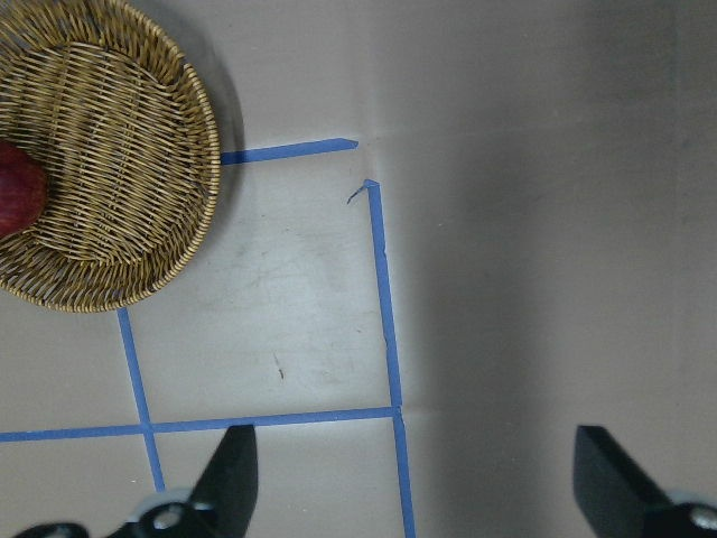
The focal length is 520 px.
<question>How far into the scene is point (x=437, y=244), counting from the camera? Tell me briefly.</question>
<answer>431 mm from the camera.</answer>
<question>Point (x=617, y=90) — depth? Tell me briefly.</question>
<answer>About 393 mm.</answer>
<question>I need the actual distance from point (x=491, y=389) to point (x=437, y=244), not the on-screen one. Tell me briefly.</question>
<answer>About 137 mm apart.</answer>
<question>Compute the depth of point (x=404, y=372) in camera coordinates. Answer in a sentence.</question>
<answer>The camera is 458 mm from point (x=404, y=372).</answer>
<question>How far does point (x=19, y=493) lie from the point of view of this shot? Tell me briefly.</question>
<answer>Estimated at 521 mm.</answer>
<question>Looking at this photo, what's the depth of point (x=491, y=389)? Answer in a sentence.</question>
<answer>It's 456 mm away.</answer>
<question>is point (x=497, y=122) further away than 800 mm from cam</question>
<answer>No</answer>
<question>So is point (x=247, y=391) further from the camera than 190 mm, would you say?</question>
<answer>Yes</answer>
